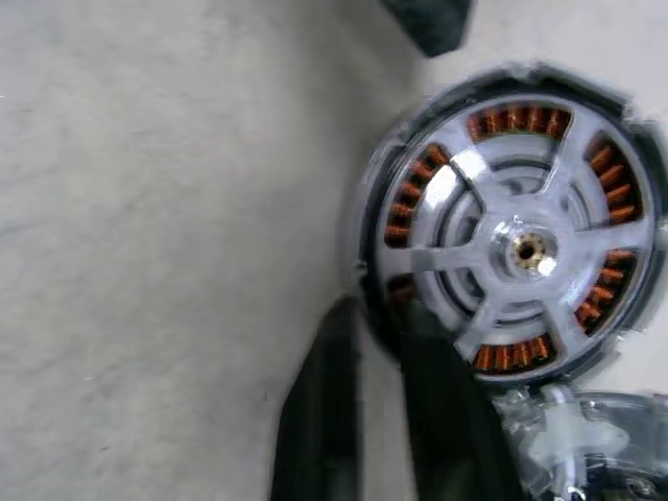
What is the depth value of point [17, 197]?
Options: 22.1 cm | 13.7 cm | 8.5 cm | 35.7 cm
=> 8.5 cm
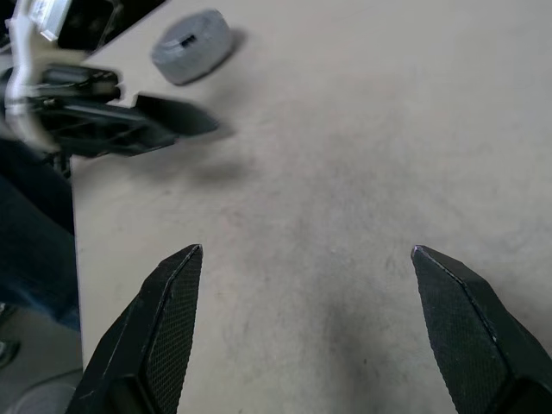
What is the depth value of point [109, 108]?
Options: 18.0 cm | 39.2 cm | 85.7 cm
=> 18.0 cm
